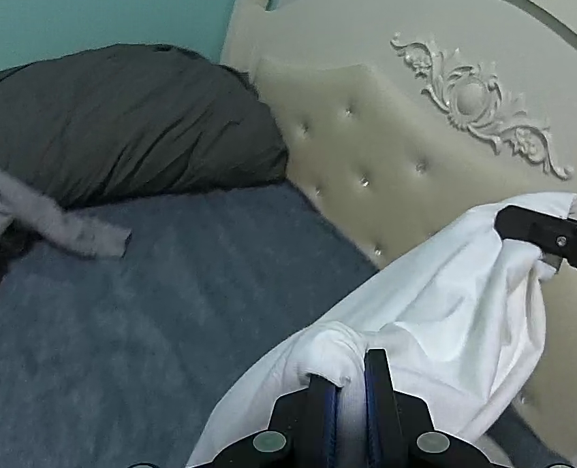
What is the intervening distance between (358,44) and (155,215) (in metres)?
0.52

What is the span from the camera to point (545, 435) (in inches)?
22.05

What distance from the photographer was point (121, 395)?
524mm

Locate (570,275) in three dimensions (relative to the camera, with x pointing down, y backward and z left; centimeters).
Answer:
(6.0, -50.5, -40.5)

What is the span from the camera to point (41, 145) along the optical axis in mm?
658

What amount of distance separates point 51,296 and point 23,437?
24.6 centimetres

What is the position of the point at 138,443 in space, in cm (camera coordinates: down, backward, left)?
(27.0, -47.8, 20.5)

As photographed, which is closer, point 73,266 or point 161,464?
point 161,464

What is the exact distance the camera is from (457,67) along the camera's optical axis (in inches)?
23.47

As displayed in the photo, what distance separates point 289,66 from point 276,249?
0.43m

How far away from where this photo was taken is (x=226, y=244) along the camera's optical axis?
79.3cm

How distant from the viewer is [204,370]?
0.59 meters

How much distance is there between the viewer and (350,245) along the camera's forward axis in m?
0.84

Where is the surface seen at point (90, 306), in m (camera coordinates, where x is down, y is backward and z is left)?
(0.113, -0.619, 0.324)

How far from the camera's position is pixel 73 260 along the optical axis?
2.214ft

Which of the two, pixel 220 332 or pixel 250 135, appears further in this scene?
pixel 250 135

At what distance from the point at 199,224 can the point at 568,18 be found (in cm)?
73.1

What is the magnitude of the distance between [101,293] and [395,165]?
21.86 inches

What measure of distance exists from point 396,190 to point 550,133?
30.2 centimetres

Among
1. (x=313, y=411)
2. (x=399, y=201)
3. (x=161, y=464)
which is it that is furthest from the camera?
(x=399, y=201)

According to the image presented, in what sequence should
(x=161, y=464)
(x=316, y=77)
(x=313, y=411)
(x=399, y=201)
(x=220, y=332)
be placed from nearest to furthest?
1. (x=313, y=411)
2. (x=161, y=464)
3. (x=220, y=332)
4. (x=399, y=201)
5. (x=316, y=77)

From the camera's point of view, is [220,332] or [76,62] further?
[76,62]

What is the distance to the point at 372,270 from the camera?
31.49 inches
